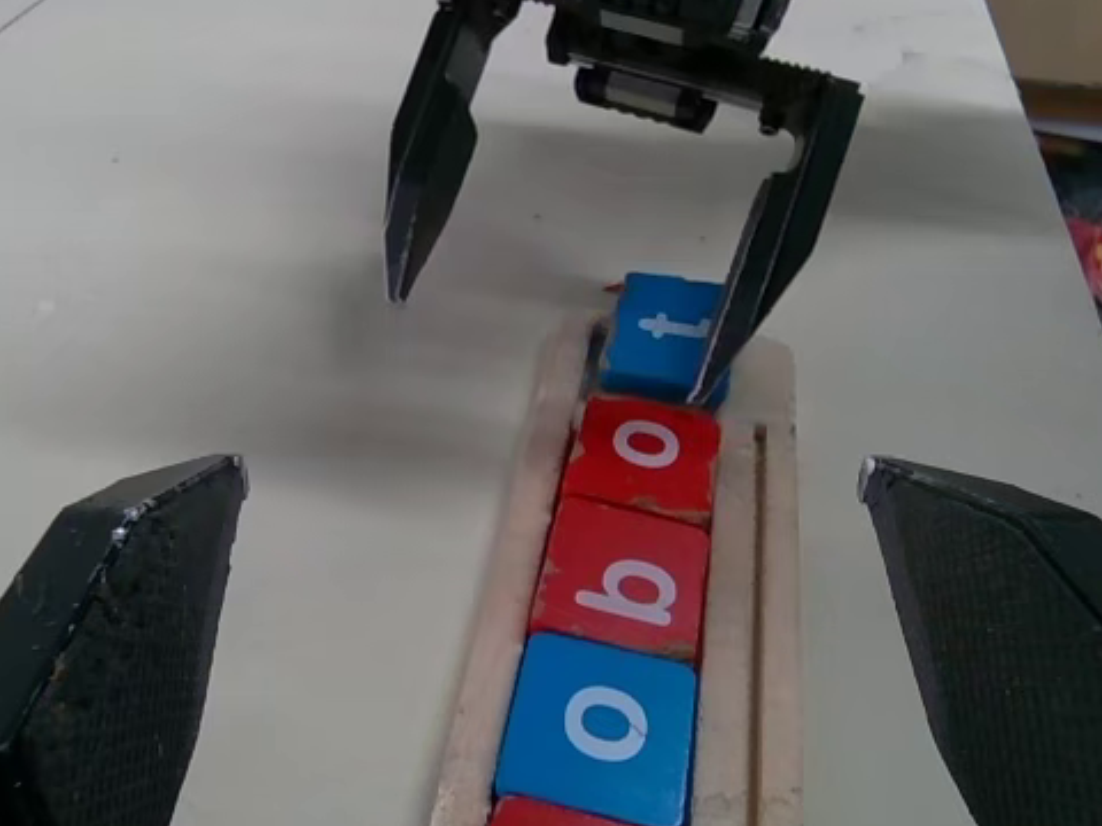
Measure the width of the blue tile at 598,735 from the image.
2.9 cm.

